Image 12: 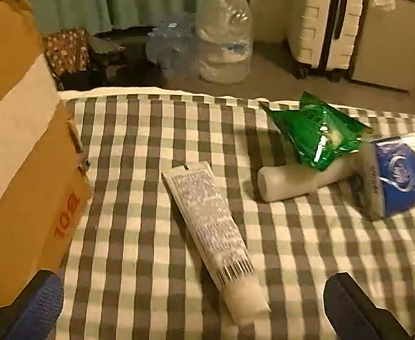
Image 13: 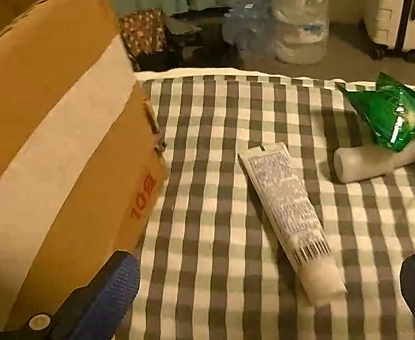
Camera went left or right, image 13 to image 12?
right

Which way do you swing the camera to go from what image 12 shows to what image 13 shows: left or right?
left

